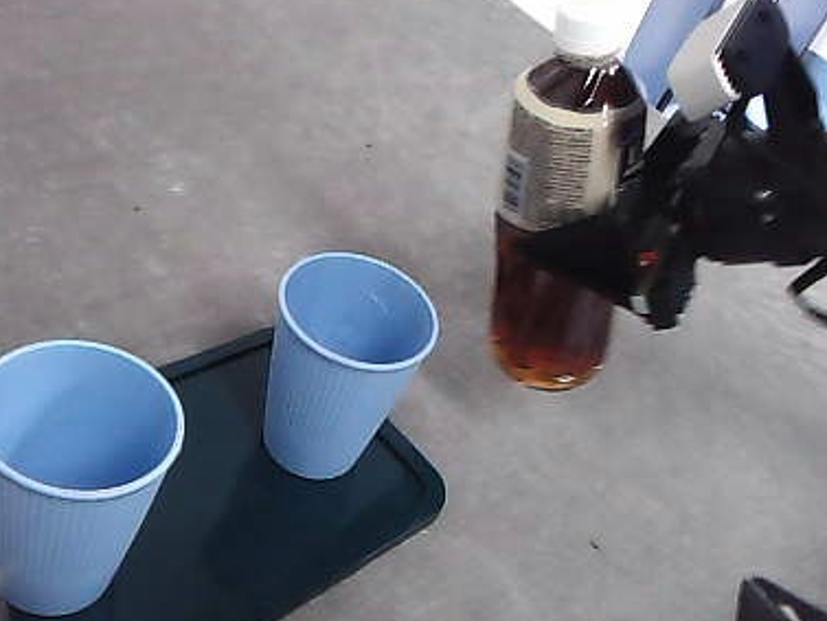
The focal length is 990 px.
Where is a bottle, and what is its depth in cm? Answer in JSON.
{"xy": [582, 110], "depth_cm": 47.4}
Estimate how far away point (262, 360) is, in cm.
61.4
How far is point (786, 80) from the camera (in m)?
0.436
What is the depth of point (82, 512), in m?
0.389
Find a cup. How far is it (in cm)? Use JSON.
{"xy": [75, 418], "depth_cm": 44.6}
